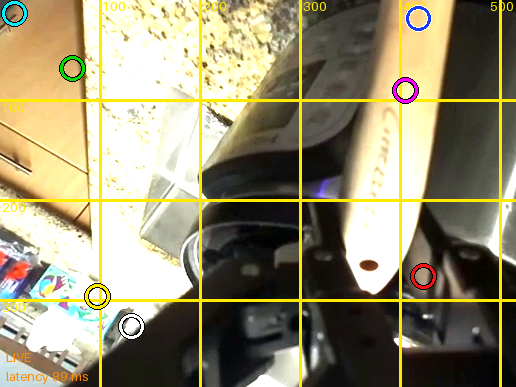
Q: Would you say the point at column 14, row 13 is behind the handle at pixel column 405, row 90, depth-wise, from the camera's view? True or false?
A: true
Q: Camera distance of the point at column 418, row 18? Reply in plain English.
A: Seen from the camera, the point at column 418, row 18 lies at a depth of 5.6 inches.
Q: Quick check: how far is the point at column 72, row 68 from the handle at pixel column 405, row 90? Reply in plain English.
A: The point at column 72, row 68 and the handle at pixel column 405, row 90 sit about 52.1 inches from each other.
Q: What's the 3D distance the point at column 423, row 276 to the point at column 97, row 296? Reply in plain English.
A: From the point at column 423, row 276 to the point at column 97, row 296 it is 52.1 inches.
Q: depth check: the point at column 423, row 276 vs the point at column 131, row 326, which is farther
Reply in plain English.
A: Of the point at column 423, row 276 and the point at column 131, row 326, the one sitting further away is the point at column 131, row 326.
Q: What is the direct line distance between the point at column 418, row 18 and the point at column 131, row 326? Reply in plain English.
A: A straight line from the point at column 418, row 18 to the point at column 131, row 326 would be 51.9 inches long.
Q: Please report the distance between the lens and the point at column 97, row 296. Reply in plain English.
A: The z-distance from the camera to the point at column 97, row 296 is 53.7 inches.
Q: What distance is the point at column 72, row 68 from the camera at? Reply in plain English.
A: From where the picture was taken, the point at column 72, row 68 is about 52.2 inches away.
